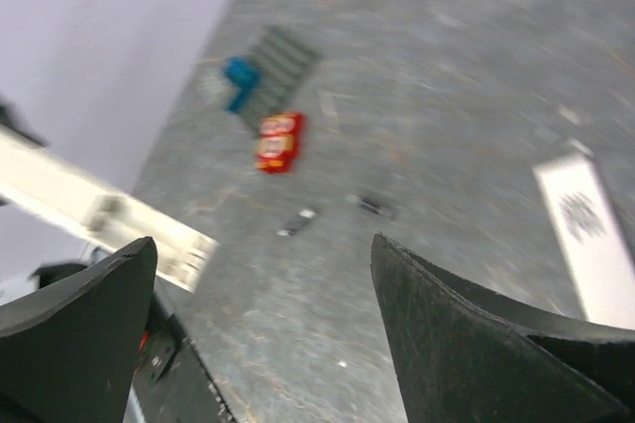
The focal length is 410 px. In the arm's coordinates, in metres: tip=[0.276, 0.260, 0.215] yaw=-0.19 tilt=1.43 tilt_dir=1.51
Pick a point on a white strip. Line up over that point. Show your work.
White strip: pixel (613, 297)
Going straight down, the gripper lands at: (467, 323)
Offset right in the image: about 0.082 m
Offset up in the image: about 0.003 m
Image right, in the arm's axes = (cos(yaw), sin(yaw)) = (cos(-0.19), sin(-0.19)) = (0.982, -0.189)
Image up, in the arm's axes = (-sin(yaw), cos(yaw)) = (0.189, 0.982)
Move = offset right * image right + offset up * image up = 0.082 * (0.982, -0.189) + 0.003 * (0.189, 0.982) = (0.081, -0.013) m
New position = tip + move = (0.276, 0.260) + (0.081, -0.013) = (0.357, 0.247) m
Distance to move = sqrt(0.081^2 + (-0.013)^2) = 0.082 m
Lined up before moving (within 0.02 m)? 0.082 >= 0.02, so no
